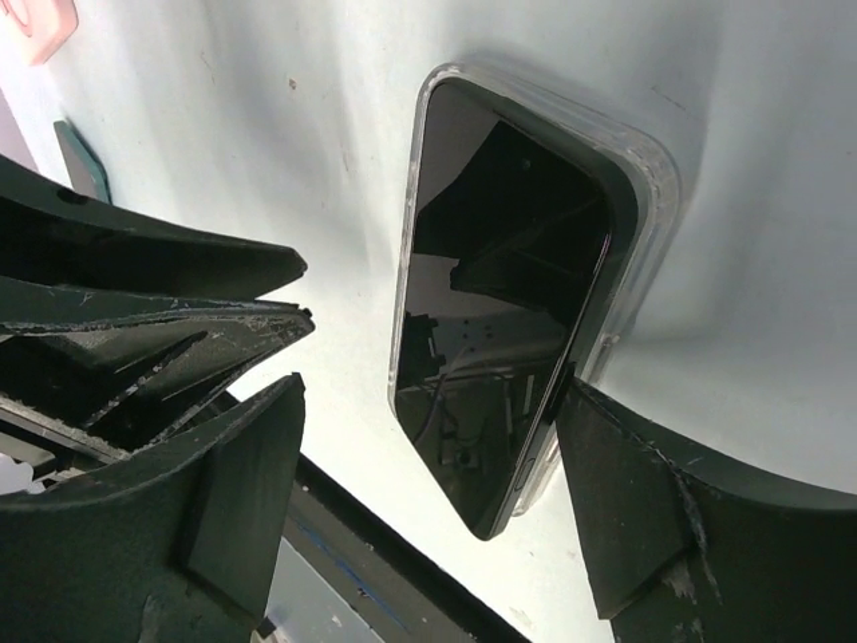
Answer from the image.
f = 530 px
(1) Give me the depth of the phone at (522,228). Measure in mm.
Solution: That's 126 millimetres.
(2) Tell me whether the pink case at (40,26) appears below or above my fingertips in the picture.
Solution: The pink case at (40,26) appears above the fingertips in the picture.
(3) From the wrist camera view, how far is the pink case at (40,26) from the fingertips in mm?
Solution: I'd put it at 389 millimetres.
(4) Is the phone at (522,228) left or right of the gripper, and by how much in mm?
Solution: I'd say 22 millimetres to the right.
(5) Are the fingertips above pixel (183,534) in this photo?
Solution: Yes.
